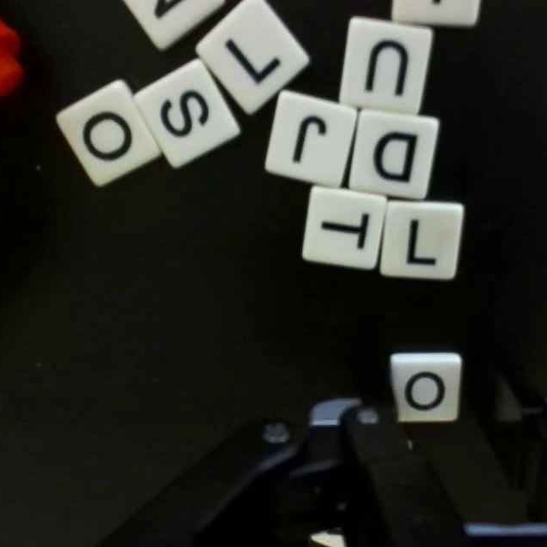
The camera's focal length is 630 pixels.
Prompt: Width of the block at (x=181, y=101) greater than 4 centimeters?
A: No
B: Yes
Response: A: No

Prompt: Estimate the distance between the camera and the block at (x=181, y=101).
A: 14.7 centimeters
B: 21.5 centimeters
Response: A: 14.7 centimeters

